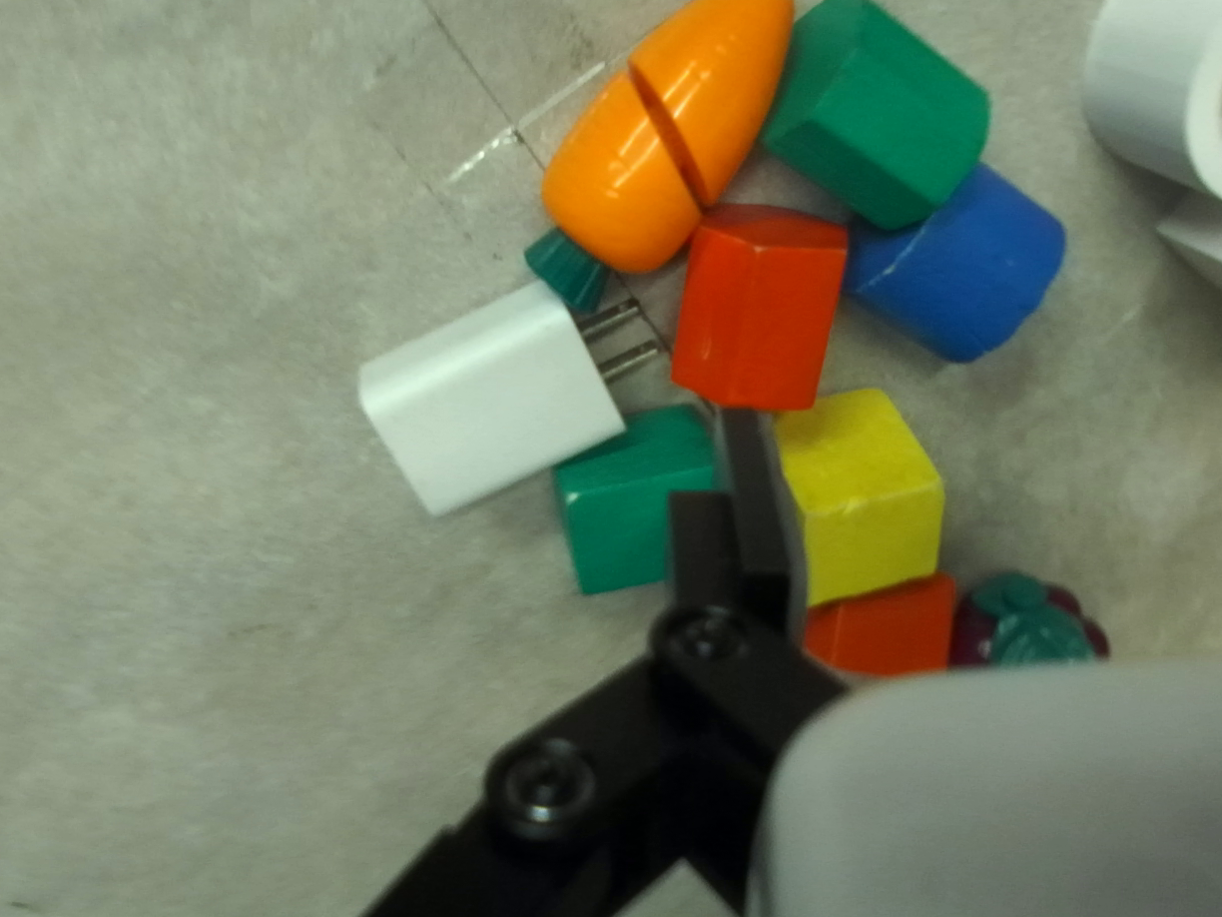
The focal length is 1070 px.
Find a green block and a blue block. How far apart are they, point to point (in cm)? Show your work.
Green block: at (634, 504), depth ≈ 26.1 cm
Blue block: at (963, 267), depth ≈ 25.2 cm
Gap across the image ≈ 9.6 cm
Depth gap = 26.1 − 25.2 = 0.9 cm
Distance = √(gap across the image² + depth gap²) = √(9.6² + 0.9²) = 9.6 cm
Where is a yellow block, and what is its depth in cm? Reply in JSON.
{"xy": [863, 496], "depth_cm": 27.0}
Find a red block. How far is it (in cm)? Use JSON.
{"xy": [759, 304], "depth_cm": 24.1}
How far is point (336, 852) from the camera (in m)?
0.337
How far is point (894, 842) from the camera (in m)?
0.070
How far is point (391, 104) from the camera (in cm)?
23.9
